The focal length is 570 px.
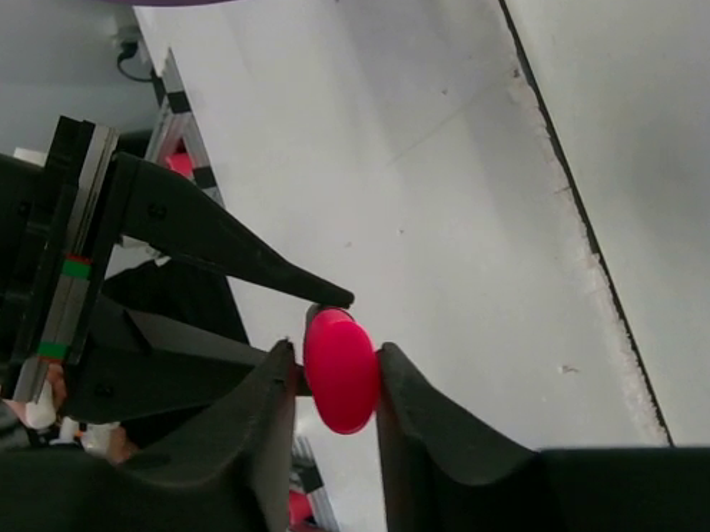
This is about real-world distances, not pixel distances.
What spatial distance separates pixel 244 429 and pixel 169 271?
0.94 m

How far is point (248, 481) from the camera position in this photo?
0.233ft

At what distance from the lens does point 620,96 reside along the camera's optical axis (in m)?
0.26

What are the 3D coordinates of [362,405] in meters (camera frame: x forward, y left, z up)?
(0.131, -0.002, -0.032)

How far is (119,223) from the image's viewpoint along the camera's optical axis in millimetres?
154

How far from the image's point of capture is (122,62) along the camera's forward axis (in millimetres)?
1227

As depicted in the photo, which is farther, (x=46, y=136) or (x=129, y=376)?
(x=46, y=136)

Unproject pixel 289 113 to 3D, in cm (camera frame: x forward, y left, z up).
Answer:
(51.9, 6.0, 14.0)

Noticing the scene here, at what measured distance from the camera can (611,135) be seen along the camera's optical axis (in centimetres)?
26.5

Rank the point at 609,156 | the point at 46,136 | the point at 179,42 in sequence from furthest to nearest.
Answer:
the point at 46,136, the point at 179,42, the point at 609,156

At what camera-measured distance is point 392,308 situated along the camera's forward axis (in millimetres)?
463

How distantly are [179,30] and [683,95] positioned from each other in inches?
25.09

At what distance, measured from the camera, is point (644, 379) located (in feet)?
0.94

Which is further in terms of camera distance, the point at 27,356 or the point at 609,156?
the point at 609,156

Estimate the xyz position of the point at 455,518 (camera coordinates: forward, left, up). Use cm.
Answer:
(4.9, -0.9, -2.2)

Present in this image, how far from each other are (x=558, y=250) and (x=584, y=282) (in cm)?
2.1

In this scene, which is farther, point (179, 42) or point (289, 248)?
point (179, 42)

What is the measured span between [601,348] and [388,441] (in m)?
0.23

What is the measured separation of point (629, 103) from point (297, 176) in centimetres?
34.0

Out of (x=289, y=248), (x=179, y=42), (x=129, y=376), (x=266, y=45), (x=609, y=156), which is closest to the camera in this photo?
(x=129, y=376)

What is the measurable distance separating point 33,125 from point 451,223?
1.45 meters

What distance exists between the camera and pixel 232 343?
0.19m

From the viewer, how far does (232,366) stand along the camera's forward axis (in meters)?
0.17
